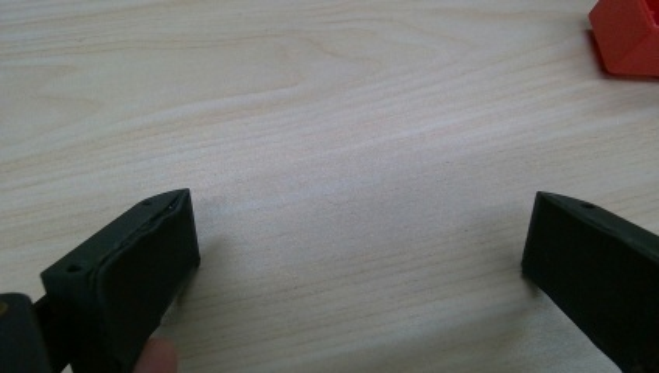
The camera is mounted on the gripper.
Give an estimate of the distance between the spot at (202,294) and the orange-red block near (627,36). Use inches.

6.4 inches

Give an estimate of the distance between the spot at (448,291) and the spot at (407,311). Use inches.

0.5 inches

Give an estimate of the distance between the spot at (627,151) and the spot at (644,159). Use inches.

0.2 inches

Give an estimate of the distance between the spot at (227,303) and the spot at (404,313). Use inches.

1.9 inches

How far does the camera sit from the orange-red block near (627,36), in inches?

4.6 inches

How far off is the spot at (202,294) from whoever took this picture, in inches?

3.7 inches

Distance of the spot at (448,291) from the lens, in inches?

3.7 inches

